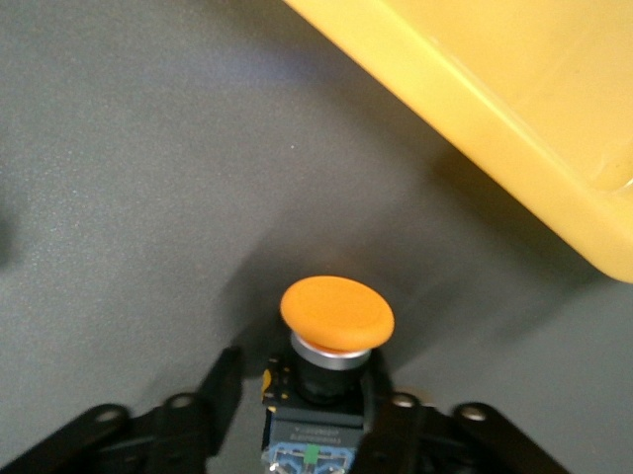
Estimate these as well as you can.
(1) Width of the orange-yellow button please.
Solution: 1.4 inches
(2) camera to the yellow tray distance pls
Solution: 5.1 inches
